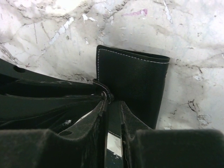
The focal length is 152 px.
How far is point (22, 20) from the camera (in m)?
0.224
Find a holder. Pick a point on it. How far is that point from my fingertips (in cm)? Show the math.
Where the fingertips would meet: at (113, 104), depth ≈ 14.9 cm
Holder: at (134, 78), depth ≈ 14.8 cm
Forward = object depth − fingertip depth = 14.8 − 14.9 = -0.1 cm
Right of the fingertips ≈ 2.0 cm
Down from the fingertips ≈ -2.5 cm
Distance = √(forward² + right² + down²) = √((-0.1)² + 2.0² + (-2.5)²) = 3.2 cm
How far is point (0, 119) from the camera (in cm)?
9.1
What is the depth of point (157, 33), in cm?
13.9
